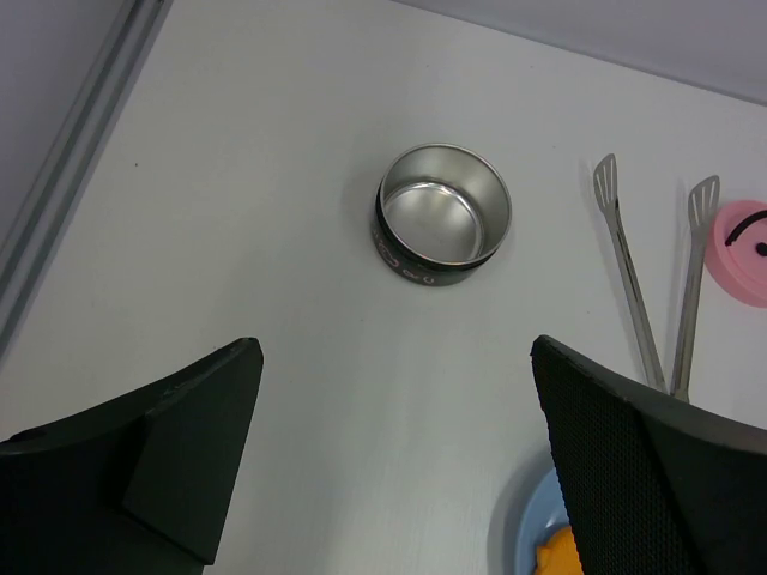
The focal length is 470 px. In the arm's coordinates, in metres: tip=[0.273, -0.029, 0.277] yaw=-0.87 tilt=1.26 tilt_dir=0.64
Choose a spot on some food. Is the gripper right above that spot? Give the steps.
Food: pixel (557, 556)
Where the gripper would land: (337, 428)
Offset right in the image ≈ 0.176 m
Offset up in the image ≈ -0.098 m
Image right, in the arm's axes = (cos(yaw), sin(yaw)) = (cos(-0.87), sin(-0.87)) = (0.645, -0.764)
Image up, in the arm's axes = (-sin(yaw), cos(yaw)) = (0.764, 0.645)
Move = offset right × image right + offset up × image up = 0.176 × (0.645, -0.764) + (-0.098) × (0.764, 0.645) = (0.039, -0.198) m
Goal = tip + move = (0.273, -0.029) + (0.039, -0.198) = (0.312, -0.227) m
Distance to move = √(0.039² + (-0.198)²) = 0.202 m
Lined up (within 0.02 m)? 0.202 ≥ 0.02, so no
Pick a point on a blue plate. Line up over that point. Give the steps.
Blue plate: pixel (544, 515)
Where the gripper would land: (337, 428)
Offset right in the image ≈ 0.173 m
Offset up in the image ≈ -0.069 m
Image right, in the arm's axes = (cos(yaw), sin(yaw)) = (cos(-0.87), sin(-0.87)) = (0.645, -0.764)
Image up, in the arm's axes = (-sin(yaw), cos(yaw)) = (0.764, 0.645)
Move = offset right × image right + offset up × image up = 0.173 × (0.645, -0.764) + (-0.069) × (0.764, 0.645) = (0.059, -0.177) m
Goal = tip + move = (0.273, -0.029) + (0.059, -0.177) = (0.332, -0.206) m
Distance to move = √(0.059² + (-0.177)²) = 0.187 m
Lined up before moving (within 0.02 m)? 0.187 ≥ 0.02, so no
